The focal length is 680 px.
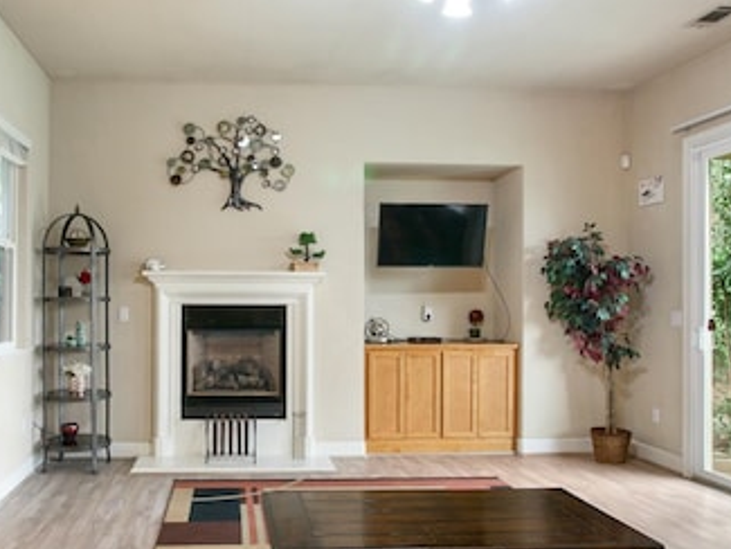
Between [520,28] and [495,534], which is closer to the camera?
[495,534]

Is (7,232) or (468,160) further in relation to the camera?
(468,160)

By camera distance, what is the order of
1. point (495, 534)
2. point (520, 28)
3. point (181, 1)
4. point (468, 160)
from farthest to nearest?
point (468, 160) → point (520, 28) → point (181, 1) → point (495, 534)

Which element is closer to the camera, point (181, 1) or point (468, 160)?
point (181, 1)

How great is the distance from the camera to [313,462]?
5.18m

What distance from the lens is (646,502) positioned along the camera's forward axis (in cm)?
452

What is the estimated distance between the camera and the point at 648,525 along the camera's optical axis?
13.3 feet

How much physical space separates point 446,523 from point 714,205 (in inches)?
155

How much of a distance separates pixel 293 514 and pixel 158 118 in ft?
12.7

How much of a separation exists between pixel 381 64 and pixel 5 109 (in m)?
2.63

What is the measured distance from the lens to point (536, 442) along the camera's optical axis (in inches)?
229

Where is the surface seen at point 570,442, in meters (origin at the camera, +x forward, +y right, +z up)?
(5.91, 1.63, -1.39)

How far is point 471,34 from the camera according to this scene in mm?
4642

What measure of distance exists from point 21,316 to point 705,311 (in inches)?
191

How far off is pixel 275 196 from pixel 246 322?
1.04 meters

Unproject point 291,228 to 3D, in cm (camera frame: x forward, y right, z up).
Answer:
(550, -62, 37)

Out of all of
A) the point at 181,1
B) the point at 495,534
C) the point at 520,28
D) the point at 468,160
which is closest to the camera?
the point at 495,534

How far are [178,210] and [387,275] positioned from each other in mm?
1964

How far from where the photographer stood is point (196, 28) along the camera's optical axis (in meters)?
4.26

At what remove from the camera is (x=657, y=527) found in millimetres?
4026

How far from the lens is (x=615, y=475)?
5206 millimetres

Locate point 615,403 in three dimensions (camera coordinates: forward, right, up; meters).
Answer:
(6.09, 2.03, -1.09)

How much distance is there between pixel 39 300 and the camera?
4767 mm
